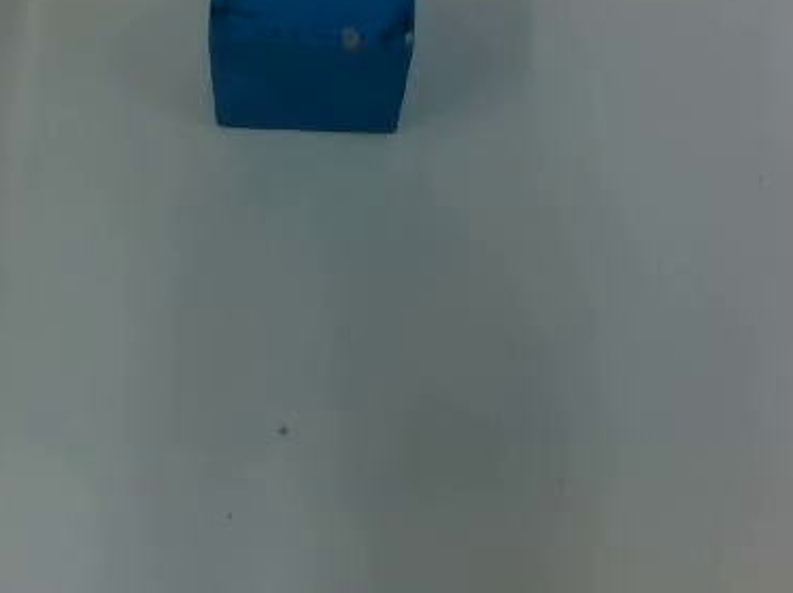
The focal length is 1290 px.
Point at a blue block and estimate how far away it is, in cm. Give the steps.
Pixel: (315, 11)
Edge pixels: (209, 17), (413, 17)
Span in pixels = 413 − 209 = 204 px
Physical span ≈ 4.9 cm
Distance = focal length × physical span ÷ span in pixels = 1290 × 4.9 ÷ 204 = 31.0 cm
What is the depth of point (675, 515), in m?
0.34
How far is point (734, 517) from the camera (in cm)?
34.4
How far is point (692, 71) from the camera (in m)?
0.37
